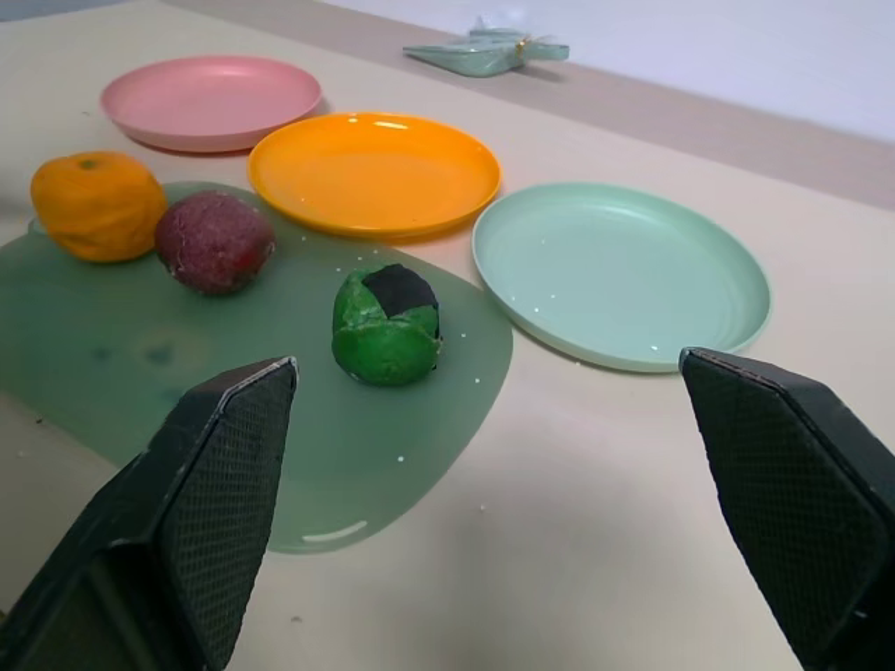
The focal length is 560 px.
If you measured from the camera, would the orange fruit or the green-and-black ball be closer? the green-and-black ball
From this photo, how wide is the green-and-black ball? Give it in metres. about 0.049 metres
